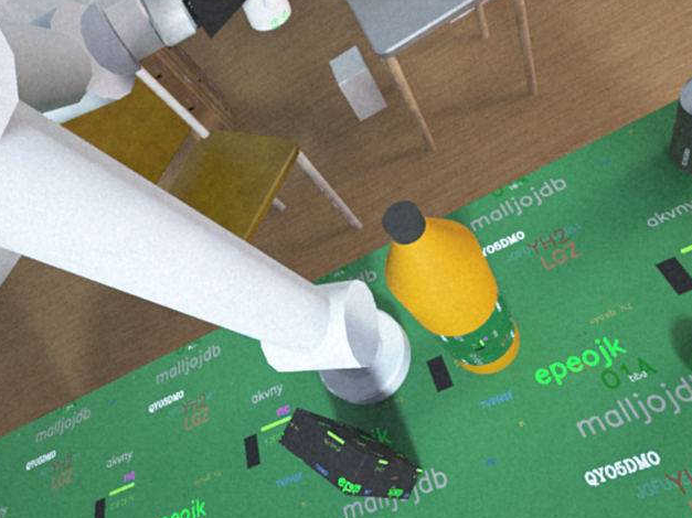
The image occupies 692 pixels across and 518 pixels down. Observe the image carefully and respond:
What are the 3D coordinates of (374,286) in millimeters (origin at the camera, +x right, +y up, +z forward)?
(44, -41, 703)

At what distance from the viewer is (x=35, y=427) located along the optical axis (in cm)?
90.0

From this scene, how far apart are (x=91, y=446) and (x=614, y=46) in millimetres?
1821

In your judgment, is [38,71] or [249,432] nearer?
[38,71]

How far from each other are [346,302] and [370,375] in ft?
0.514

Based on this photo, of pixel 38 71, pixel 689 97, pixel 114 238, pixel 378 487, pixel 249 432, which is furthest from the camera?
pixel 249 432

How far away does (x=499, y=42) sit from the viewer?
69.21 inches

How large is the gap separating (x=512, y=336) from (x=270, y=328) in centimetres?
28.3

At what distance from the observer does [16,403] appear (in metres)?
2.082

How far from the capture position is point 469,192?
1526 mm

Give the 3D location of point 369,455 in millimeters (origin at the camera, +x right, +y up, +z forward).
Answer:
(22, -182, 430)

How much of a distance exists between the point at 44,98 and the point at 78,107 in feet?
0.533

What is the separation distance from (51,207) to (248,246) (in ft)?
0.548

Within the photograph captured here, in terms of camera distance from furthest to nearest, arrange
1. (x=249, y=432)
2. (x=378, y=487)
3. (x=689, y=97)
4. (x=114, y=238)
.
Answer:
(x=249, y=432) → (x=689, y=97) → (x=378, y=487) → (x=114, y=238)

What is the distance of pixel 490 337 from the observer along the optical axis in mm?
481

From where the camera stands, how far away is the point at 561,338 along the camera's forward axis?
556 mm

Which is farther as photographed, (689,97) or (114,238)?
(689,97)

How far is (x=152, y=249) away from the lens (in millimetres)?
296

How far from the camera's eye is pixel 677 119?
1.741 ft

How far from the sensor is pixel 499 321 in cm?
47.4

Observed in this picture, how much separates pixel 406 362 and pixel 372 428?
0.319 feet

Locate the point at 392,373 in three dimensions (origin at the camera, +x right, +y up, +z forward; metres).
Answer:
(0.059, -0.146, 0.593)
